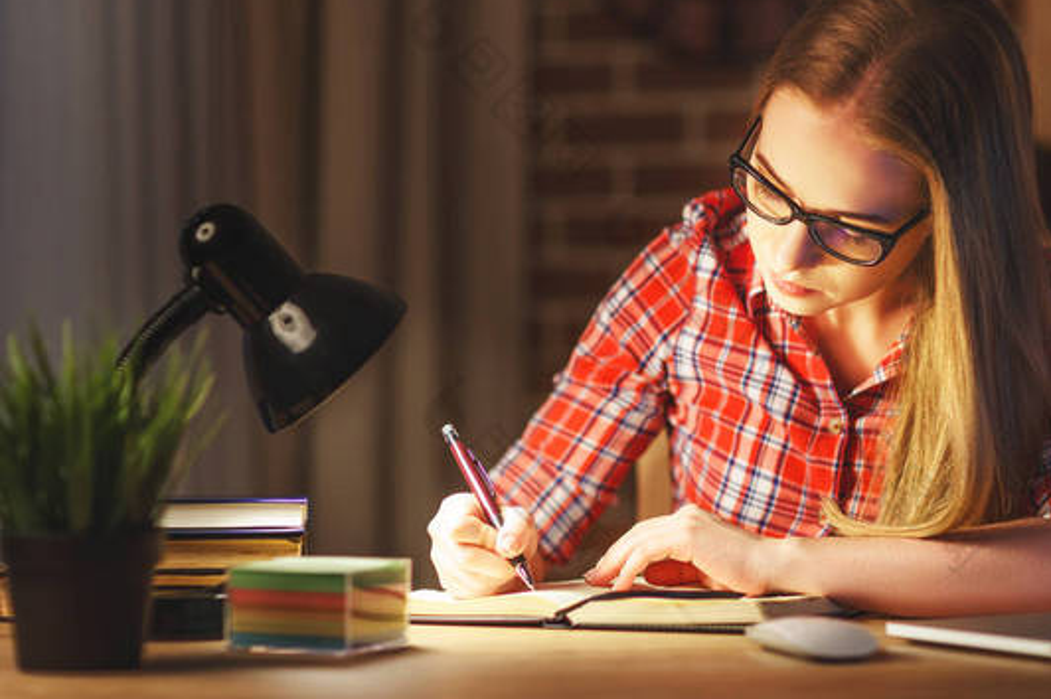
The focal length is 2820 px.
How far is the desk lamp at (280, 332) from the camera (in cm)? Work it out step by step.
Endpoints: (180, 230), (384, 345)
Real size ≈ 15.6 cm
Size in pixels = √((384 − 180)² + (345 − 230)²) = 234 px
Distance = focal length × real size / size in pixels = 2820 × 15.6 / 234 = 188.0 cm
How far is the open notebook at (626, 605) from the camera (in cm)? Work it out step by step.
Endpoints: (408, 603), (846, 614)
Real size ≈ 30.7 cm
Size in pixels = √((846 − 408)² + (614 − 603)²) = 438 px
Distance = focal length × real size / size in pixels = 2820 × 30.7 / 438 = 197.7 cm
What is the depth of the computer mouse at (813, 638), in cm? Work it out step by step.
Endpoints: (747, 637), (880, 642)
Real size ≈ 8.5 cm
Size in pixels = √((880 − 747)² + (642 − 637)²) = 133 px
Distance = focal length × real size / size in pixels = 2820 × 8.5 / 133 = 180.2 cm
